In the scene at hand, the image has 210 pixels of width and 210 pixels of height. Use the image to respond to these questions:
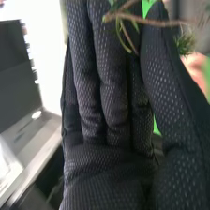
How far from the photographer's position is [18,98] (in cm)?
71.9
